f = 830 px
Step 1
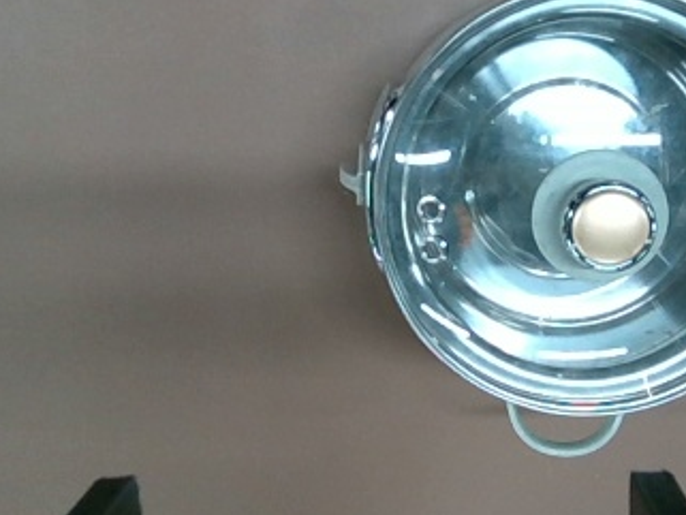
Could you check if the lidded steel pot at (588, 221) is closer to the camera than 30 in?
yes
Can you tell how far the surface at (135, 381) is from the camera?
Close to 25.2 in.
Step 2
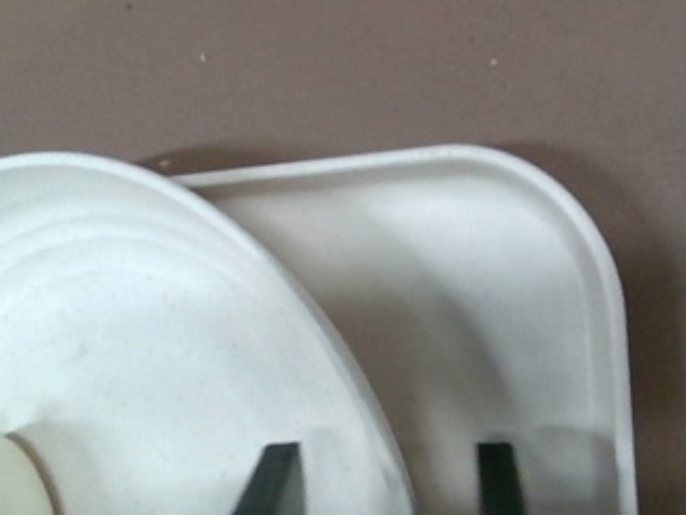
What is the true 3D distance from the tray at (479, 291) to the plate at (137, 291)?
Somewhere around 3.3 in.
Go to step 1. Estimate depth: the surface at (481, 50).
About 17.8 in from the camera.
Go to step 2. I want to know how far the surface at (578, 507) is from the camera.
Close to 6.3 in.
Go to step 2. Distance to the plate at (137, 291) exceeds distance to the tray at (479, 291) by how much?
It's 1.4 in deeper.
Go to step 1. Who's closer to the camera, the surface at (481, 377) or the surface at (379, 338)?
Closer: the surface at (481, 377)
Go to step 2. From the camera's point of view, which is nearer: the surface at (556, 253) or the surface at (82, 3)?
That's the surface at (556, 253).
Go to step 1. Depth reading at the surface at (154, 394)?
Estimated at 25.2 in.
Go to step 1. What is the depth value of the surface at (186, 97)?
23.0 in, roughly.
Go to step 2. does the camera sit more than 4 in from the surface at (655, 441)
yes
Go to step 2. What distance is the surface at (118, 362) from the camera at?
Somewhere near 8.3 in.
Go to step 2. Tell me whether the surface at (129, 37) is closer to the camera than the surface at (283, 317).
no
